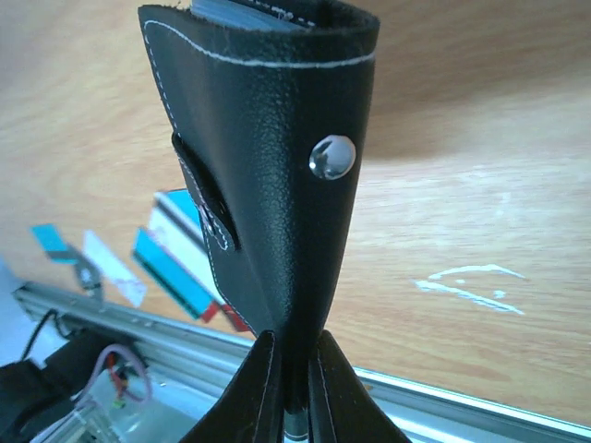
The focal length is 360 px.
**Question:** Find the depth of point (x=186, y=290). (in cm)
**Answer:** around 30.6 centimeters

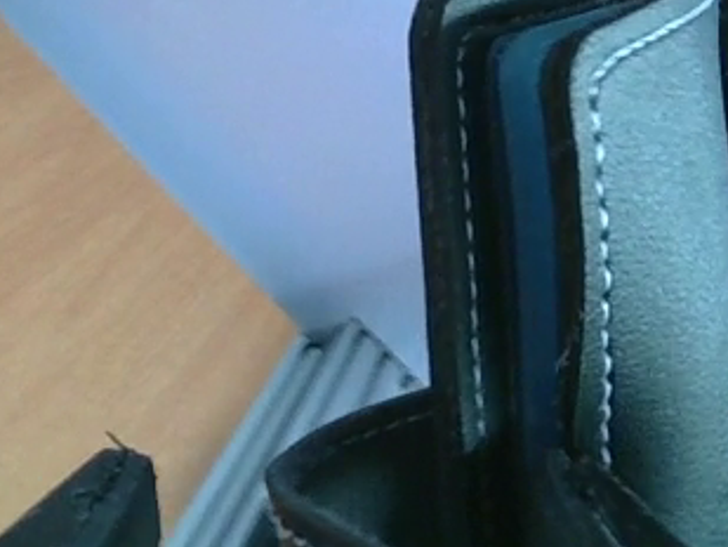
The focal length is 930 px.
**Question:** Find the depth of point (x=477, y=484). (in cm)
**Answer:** around 9.4 centimeters

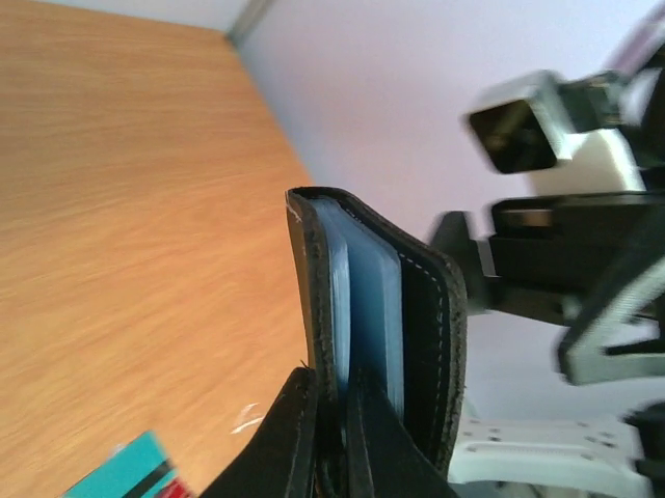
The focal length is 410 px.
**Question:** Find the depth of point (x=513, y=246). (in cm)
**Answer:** around 23.3 centimeters

